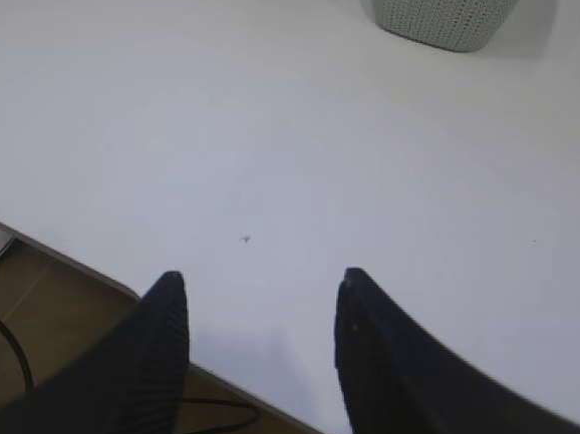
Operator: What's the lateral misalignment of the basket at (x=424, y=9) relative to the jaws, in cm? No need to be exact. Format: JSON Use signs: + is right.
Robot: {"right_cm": 17}
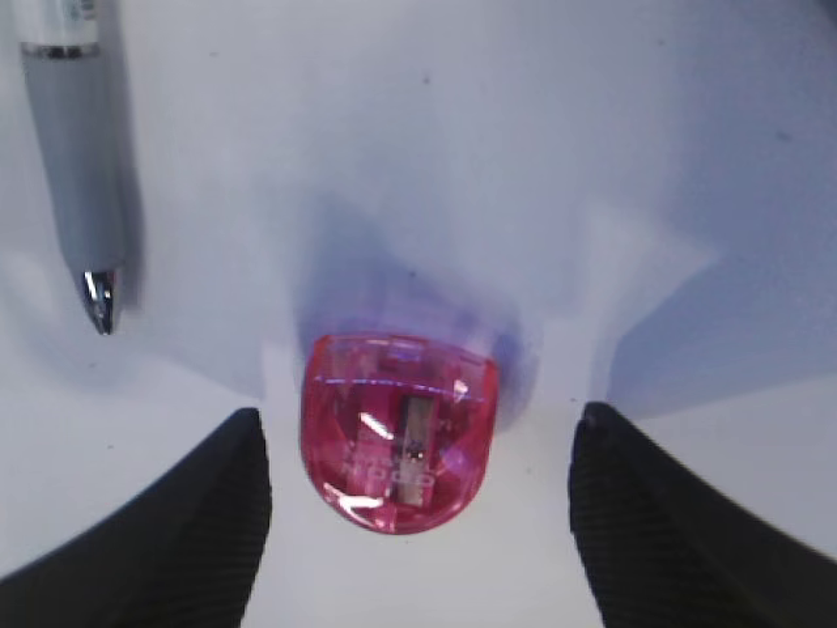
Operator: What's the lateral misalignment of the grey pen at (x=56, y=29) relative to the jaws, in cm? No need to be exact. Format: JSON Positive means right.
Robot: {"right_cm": -6}
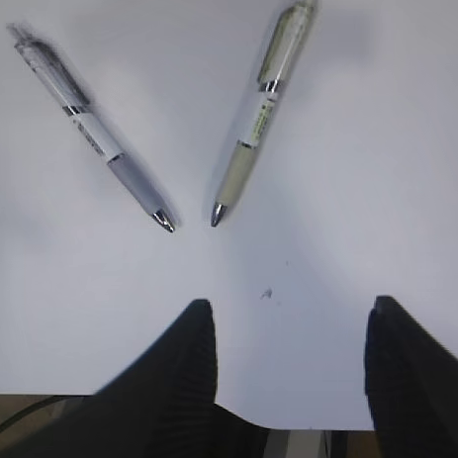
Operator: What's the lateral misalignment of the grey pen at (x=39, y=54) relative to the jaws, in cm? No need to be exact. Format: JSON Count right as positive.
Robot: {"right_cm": -14}
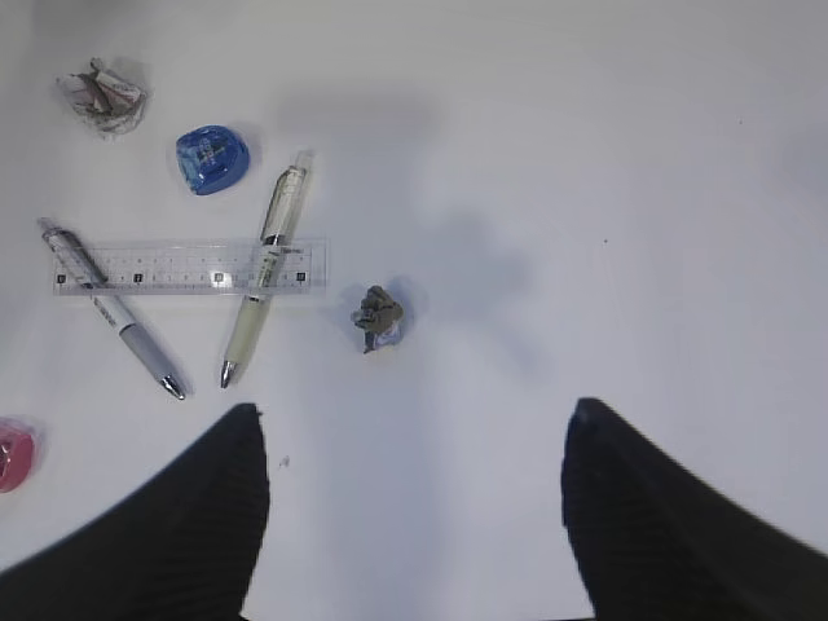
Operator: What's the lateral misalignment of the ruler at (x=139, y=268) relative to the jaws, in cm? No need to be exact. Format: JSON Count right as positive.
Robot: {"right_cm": -16}
